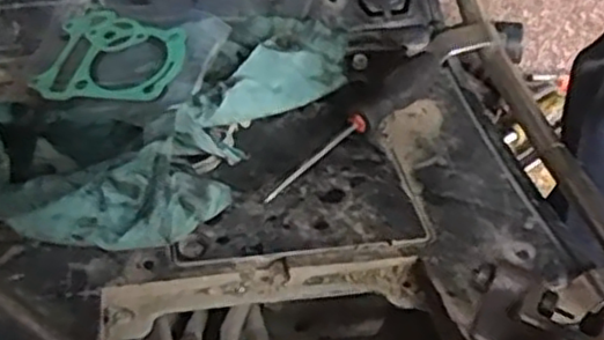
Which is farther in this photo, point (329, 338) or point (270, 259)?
point (329, 338)

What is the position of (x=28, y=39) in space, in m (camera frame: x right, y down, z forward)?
(-0.217, -0.103, 0.603)

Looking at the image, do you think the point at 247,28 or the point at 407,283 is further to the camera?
the point at 247,28

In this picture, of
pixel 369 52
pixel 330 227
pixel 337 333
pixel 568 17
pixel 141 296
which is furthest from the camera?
pixel 568 17

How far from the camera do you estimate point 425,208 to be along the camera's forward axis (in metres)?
0.515

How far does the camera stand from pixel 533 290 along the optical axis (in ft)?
0.958

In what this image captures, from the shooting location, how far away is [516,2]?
1.212 metres

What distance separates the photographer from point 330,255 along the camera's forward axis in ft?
1.569

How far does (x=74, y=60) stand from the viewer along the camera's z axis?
58.1 centimetres

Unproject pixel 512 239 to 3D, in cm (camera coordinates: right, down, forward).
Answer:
(13.0, 4.4, 49.6)

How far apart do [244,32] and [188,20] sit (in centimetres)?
4.5

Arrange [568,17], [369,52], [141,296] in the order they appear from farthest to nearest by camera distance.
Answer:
[568,17]
[369,52]
[141,296]

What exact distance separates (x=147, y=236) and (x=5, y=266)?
0.087m

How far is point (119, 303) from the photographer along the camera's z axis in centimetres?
44.4

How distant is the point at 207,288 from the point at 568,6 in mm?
952

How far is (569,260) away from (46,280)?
31.4 cm

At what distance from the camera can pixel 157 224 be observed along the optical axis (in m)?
0.465

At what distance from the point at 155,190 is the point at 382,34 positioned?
0.266m

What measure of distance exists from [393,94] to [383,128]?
0.026 metres

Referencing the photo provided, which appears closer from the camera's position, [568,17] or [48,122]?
[48,122]

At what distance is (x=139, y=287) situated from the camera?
1.480 ft

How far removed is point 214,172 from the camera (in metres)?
0.519

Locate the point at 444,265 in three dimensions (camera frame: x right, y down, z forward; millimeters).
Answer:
(86, 58, 478)
